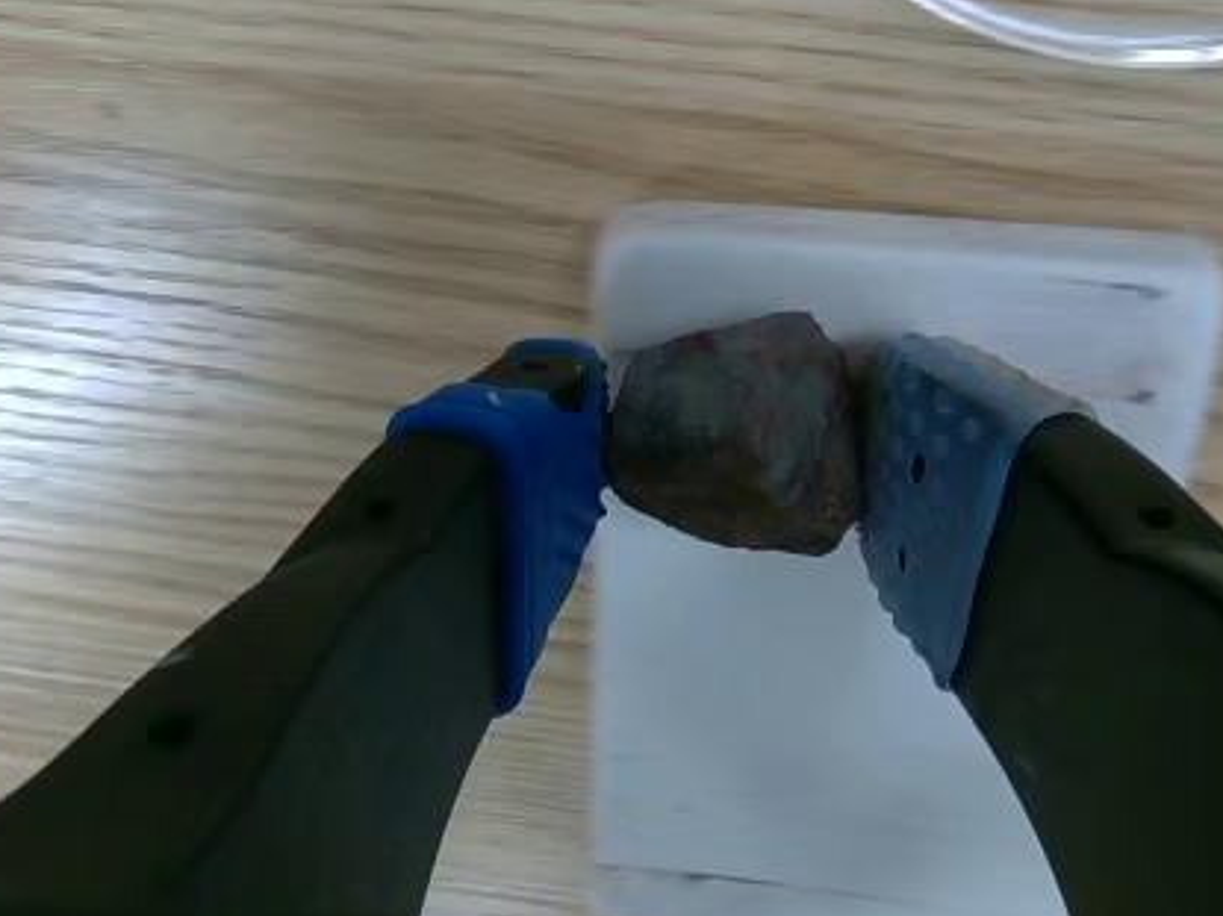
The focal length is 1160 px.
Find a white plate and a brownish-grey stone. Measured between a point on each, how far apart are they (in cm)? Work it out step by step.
White plate: at (859, 779), depth ≈ 13.5 cm
Brownish-grey stone: at (744, 413), depth ≈ 12.3 cm
Difference in the image plane ≈ 4.5 cm
Depth difference = 13.5 − 12.3 = 1.2 cm
Distance = √(difference in the image plane² + depth difference²) = √(4.5² + 1.2²) = 4.7 cm
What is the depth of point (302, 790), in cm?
7.5
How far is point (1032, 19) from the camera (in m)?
0.108
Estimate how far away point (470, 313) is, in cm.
12.9
